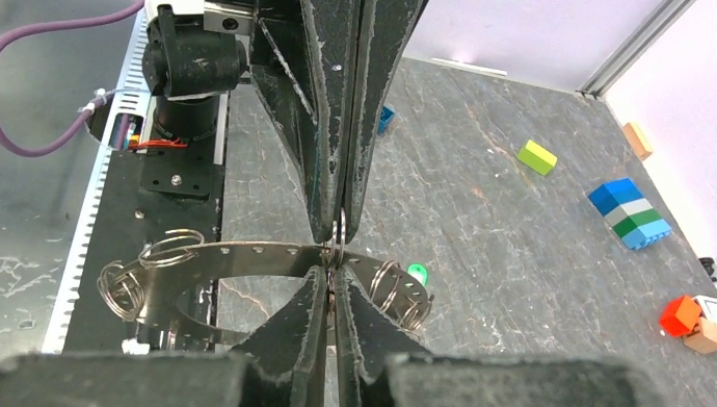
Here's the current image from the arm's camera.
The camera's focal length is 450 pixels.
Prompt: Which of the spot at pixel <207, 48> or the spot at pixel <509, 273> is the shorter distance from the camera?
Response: The spot at pixel <207, 48>

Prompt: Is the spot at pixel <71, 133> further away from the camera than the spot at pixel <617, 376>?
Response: Yes

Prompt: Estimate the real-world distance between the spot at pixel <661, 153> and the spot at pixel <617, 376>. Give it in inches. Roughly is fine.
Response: ~37 inches

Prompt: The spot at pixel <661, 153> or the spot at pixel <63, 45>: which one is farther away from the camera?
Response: The spot at pixel <661, 153>

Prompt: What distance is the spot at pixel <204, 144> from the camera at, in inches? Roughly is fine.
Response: ~20 inches

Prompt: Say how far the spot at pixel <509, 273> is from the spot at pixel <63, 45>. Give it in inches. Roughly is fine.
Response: ~24 inches

